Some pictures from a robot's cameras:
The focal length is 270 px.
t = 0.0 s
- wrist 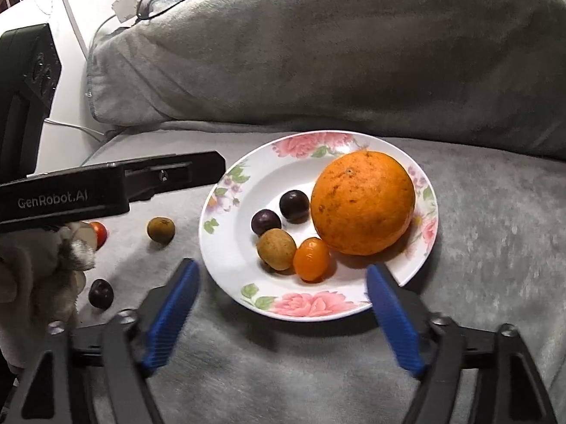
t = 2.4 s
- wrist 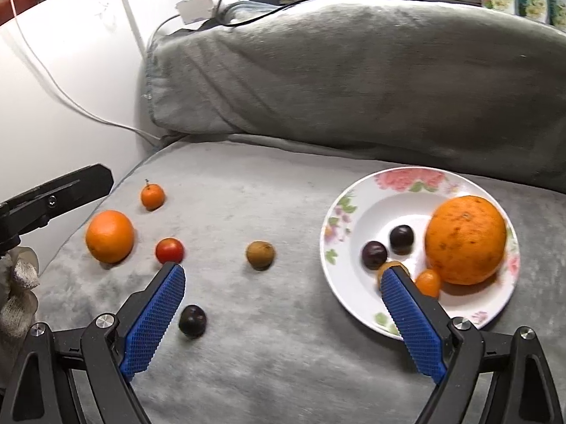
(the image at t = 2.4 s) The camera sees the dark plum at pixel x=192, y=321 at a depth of 194 millimetres.
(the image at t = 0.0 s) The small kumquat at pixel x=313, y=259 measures 28 millimetres across.
